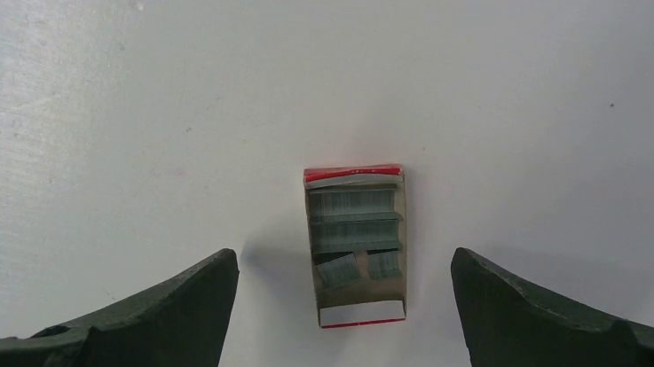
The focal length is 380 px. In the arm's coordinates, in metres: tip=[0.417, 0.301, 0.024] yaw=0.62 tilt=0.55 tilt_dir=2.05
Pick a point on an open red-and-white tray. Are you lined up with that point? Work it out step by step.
Open red-and-white tray: pixel (357, 257)
Spot straight below the gripper: (343, 252)
Gap right in the picture ≈ 0.005 m
Gap up in the picture ≈ -0.003 m
Picture right, in the arm's axes = (cos(yaw), sin(yaw)) = (cos(0.62), sin(0.62)) = (0.814, 0.581)
Picture up, in the arm's axes = (-sin(yaw), cos(yaw)) = (-0.581, 0.814)
Move = gap right × picture right + gap up × picture up = 0.005 × (0.814, 0.581) + (-0.003) × (-0.581, 0.814) = (0.006, 0.000) m
Goal = tip + move = (0.417, 0.301) + (0.006, 0.000) = (0.423, 0.301) m
Distance to move = √(0.006² + 0.000²) = 0.006 m
Lined up (within 0.02 m)? 0.006 < 0.02, so yes
